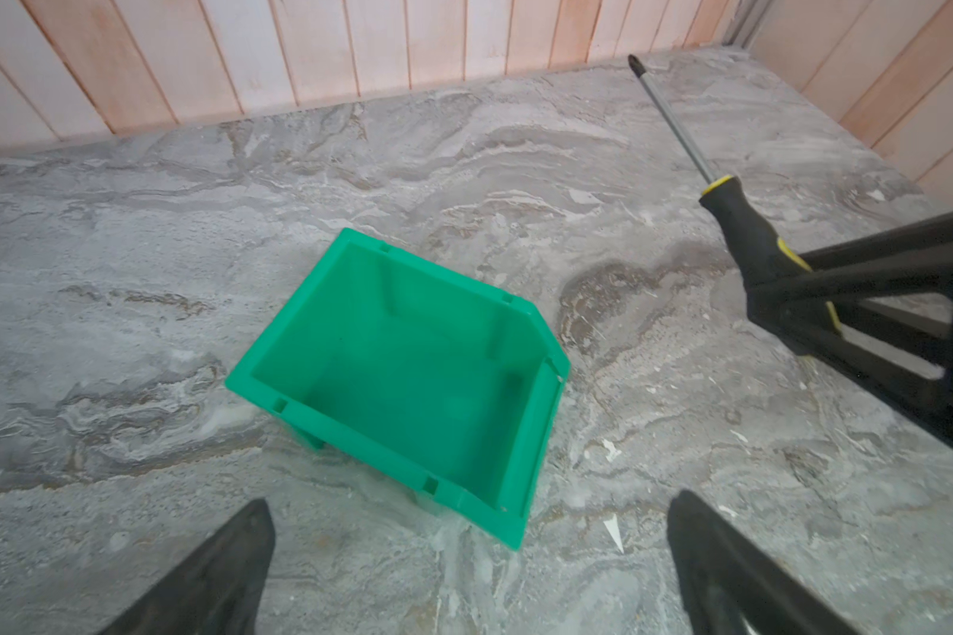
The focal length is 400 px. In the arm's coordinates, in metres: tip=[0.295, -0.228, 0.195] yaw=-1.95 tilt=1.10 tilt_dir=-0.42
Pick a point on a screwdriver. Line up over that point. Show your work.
Screwdriver: pixel (768, 260)
Going straight down, the gripper lands at: (452, 561)
Offset right in the picture ≈ 0.121 m
Offset up in the picture ≈ 0.087 m
Picture right, in the arm's axes = (cos(yaw), sin(yaw)) = (cos(-1.95), sin(-1.95)) = (-0.370, -0.929)
Picture up, in the arm's axes = (-sin(yaw), cos(yaw)) = (0.929, -0.370)
Move = offset right · picture right + offset up · picture up = 0.121 · (-0.370, -0.929) + 0.087 · (0.929, -0.370) = (0.036, -0.145) m
Goal = tip + move = (0.295, -0.228) + (0.036, -0.145) = (0.331, -0.373) m
Length of the move = √(0.036² + (-0.145)²) = 0.149 m
Lined up already (within 0.02 m)? 0.149 ≥ 0.02, so no
